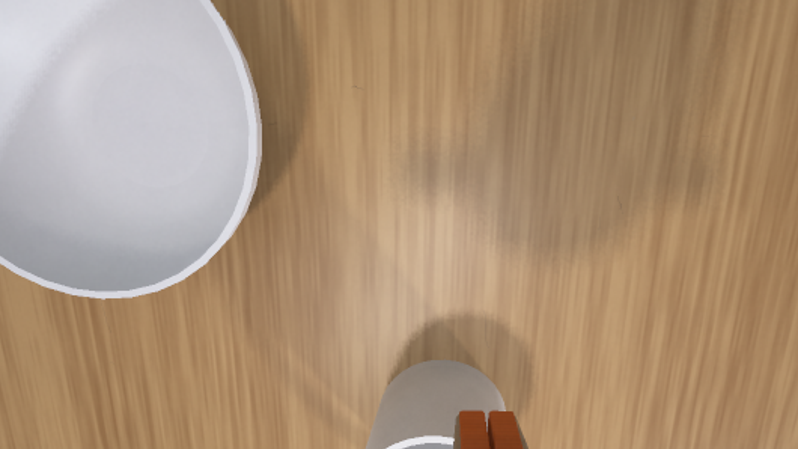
what correction lines the end effector up with the bowl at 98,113? horizontal and vertical
(A) right by 0.18 meters and up by 0.10 meters (B) left by 0.18 meters and down by 0.10 meters (C) right by 0.18 meters and down by 0.10 meters (D) left by 0.18 meters and up by 0.10 meters
Answer: D
Lateral offset, tool tip to the point at 684,395?
(A) left by 0.12 meters (B) right by 0.12 meters
Answer: B
How far forward, along the gripper's axis, is the bowl from the tips of the jaws?
(A) 0.08 meters (B) 0.12 meters
Answer: B
